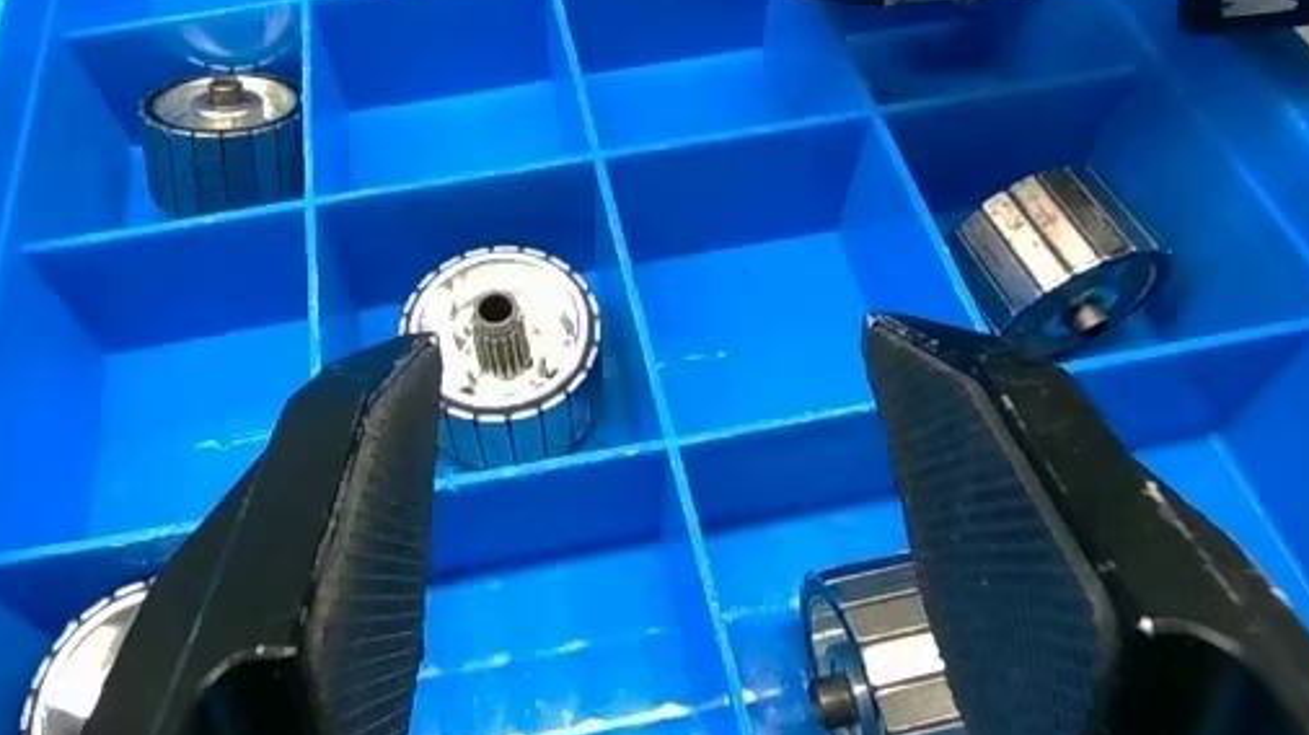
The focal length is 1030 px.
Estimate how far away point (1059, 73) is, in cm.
18.3
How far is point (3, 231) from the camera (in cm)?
16.7
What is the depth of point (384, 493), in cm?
7.9
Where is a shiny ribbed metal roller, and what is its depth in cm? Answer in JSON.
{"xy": [1059, 262], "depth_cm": 17.2}
